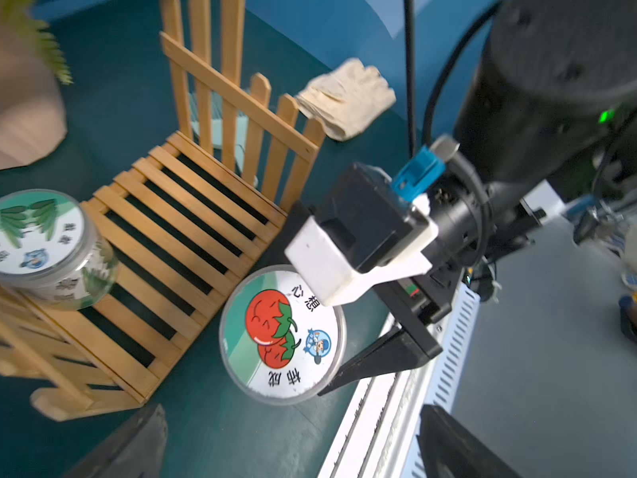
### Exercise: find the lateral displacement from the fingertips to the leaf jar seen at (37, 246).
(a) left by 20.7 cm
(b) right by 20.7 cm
(a)

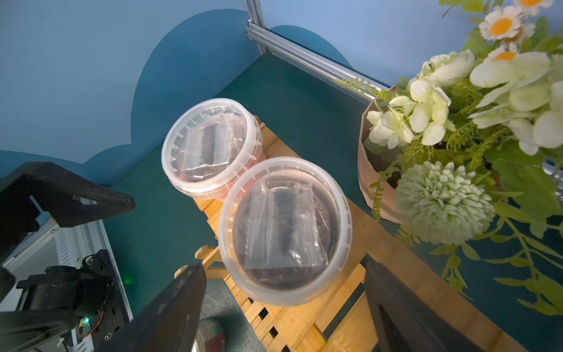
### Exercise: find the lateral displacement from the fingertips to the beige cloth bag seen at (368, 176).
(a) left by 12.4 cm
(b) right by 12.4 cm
(b)

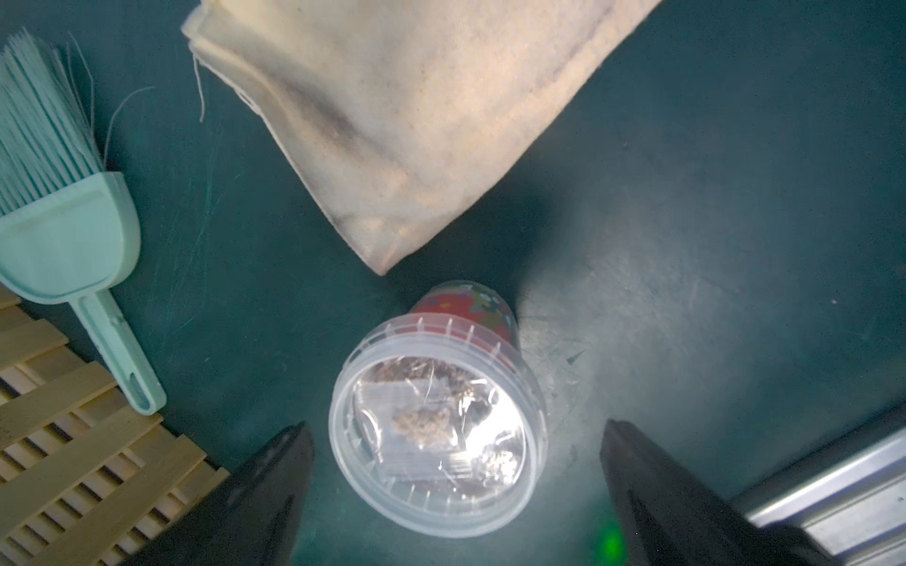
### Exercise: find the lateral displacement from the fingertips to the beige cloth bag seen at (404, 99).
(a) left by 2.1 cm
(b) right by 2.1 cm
(a)

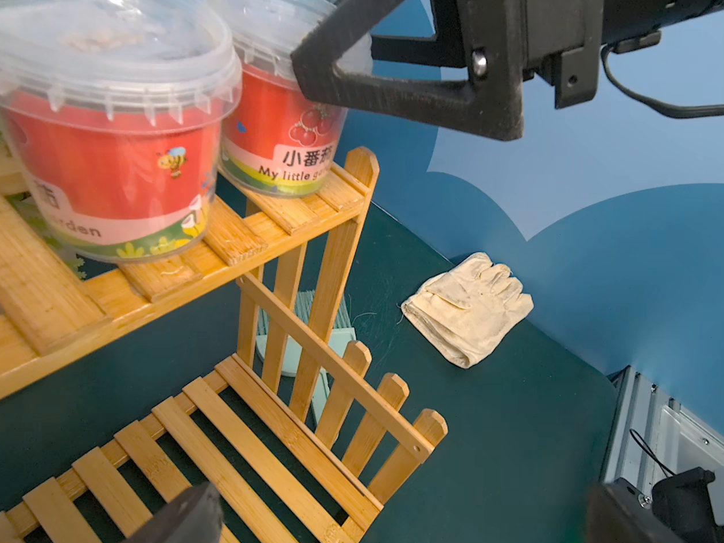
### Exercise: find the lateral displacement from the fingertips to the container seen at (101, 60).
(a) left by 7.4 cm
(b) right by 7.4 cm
(a)

